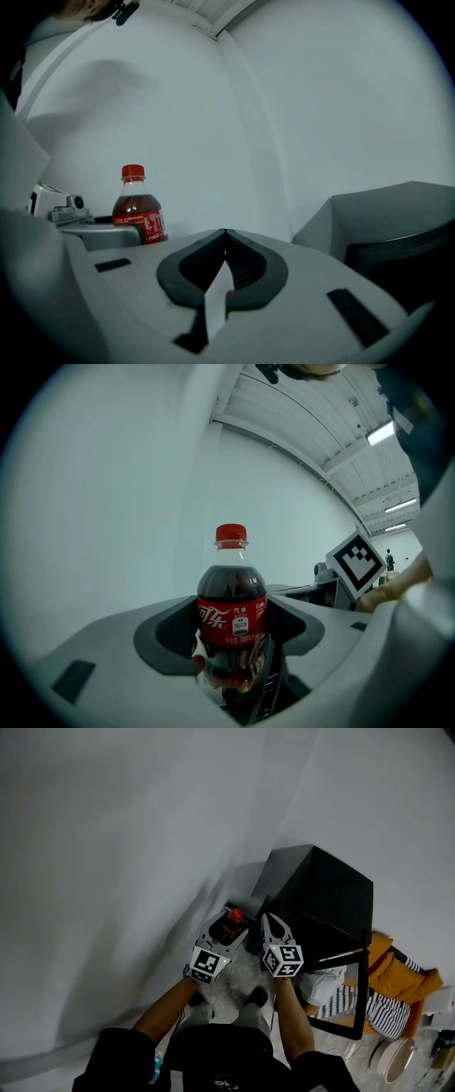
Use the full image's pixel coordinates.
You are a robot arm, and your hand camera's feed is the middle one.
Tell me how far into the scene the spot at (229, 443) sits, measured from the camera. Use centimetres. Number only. 88.3
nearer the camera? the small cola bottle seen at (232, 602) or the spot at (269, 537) small cola bottle seen at (232, 602)
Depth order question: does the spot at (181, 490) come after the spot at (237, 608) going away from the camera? Yes.
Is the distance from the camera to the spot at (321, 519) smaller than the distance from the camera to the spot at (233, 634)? No.
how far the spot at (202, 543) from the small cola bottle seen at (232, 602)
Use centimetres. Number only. 49.4
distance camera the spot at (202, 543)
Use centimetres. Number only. 55.0
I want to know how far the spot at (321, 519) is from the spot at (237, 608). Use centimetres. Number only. 162.7
